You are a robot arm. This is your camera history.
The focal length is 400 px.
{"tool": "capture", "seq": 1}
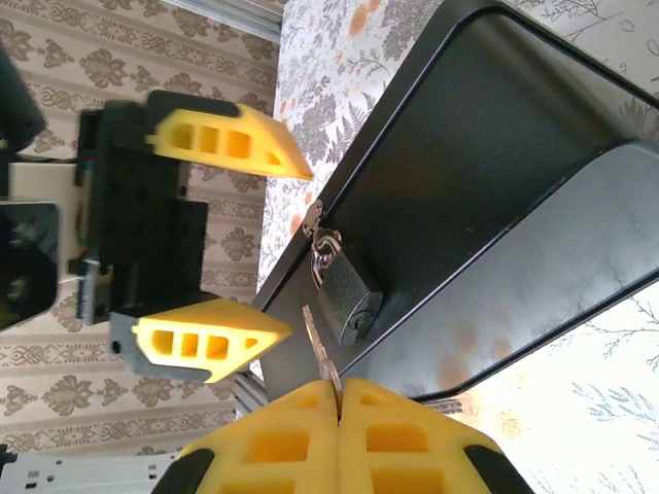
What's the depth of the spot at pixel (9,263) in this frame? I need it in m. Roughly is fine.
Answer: About 0.13 m
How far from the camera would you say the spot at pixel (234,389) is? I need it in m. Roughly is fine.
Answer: About 0.82 m
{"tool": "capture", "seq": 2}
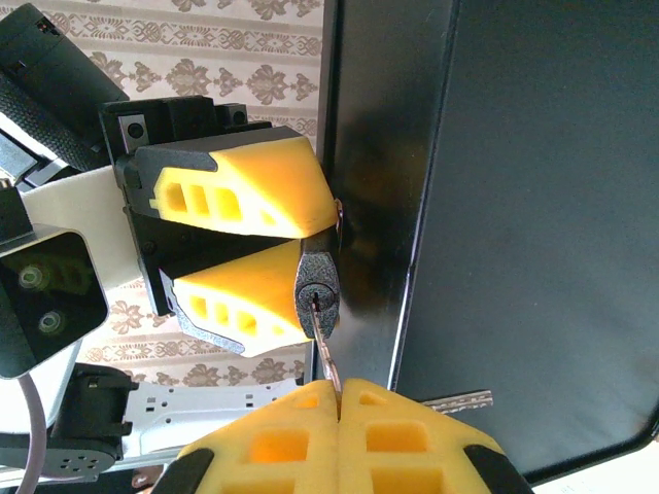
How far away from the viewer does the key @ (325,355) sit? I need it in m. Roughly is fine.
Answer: About 0.10 m
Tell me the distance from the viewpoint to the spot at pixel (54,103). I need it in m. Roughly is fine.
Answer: About 0.19 m
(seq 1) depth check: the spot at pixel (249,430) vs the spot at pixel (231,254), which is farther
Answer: The spot at pixel (231,254)
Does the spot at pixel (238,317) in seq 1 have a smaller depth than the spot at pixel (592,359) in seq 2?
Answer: No
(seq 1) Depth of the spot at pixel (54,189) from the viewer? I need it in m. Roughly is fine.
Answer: About 0.17 m
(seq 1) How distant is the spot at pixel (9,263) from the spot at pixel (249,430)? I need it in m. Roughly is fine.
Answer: About 0.11 m
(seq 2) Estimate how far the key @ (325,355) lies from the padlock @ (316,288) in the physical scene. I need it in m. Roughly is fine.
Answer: About 0.02 m
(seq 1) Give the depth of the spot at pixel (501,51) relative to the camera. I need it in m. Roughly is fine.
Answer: About 0.13 m
